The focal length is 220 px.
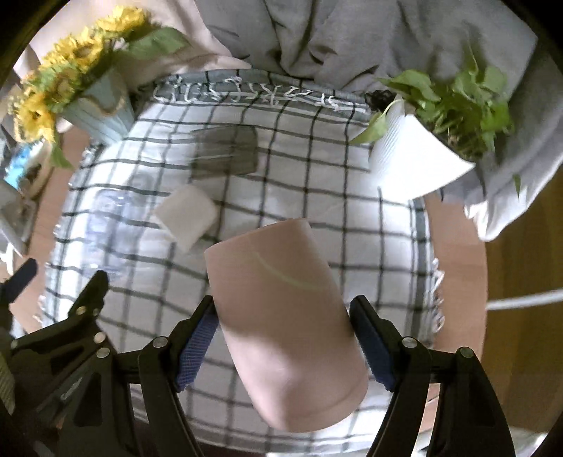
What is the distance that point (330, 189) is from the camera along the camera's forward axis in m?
0.311

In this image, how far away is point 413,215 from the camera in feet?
1.026

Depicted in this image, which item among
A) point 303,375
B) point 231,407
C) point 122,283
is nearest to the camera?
point 303,375

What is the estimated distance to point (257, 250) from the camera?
0.096 meters

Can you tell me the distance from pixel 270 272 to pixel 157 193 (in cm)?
28.5

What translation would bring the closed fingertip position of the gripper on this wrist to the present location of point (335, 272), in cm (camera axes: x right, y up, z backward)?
(6.6, -0.4, -15.1)

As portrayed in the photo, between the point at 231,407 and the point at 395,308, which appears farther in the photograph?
the point at 395,308

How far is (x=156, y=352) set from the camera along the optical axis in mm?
63

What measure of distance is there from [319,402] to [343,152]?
34.7 cm

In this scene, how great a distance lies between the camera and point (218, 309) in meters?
0.102

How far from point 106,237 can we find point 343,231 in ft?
1.209

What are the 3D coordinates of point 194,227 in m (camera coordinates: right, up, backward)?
(-0.103, 0.016, -0.233)

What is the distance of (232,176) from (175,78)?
27.4cm

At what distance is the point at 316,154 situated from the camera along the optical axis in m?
0.325

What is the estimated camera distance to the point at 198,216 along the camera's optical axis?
9.18 inches

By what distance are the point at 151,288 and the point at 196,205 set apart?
0.135 m

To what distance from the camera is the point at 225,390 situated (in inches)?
8.92

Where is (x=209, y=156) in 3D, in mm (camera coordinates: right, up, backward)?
(-118, 133, -308)

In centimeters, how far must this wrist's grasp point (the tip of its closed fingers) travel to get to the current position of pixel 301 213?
18.5

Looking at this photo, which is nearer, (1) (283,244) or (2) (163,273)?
(1) (283,244)

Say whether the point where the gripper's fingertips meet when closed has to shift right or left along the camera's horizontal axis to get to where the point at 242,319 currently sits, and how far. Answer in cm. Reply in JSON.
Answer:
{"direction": "left", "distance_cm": 2.0}

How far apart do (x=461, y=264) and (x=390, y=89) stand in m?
0.361

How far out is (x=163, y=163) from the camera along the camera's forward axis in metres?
0.301

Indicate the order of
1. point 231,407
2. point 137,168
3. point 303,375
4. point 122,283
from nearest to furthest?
point 303,375, point 231,407, point 122,283, point 137,168

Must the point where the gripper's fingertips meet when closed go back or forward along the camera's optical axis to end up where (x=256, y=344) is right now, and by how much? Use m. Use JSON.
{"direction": "back", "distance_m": 0.041}

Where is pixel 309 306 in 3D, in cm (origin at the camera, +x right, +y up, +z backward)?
(1.1, -2.8, -9.1)

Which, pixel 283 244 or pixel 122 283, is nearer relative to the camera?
pixel 283 244
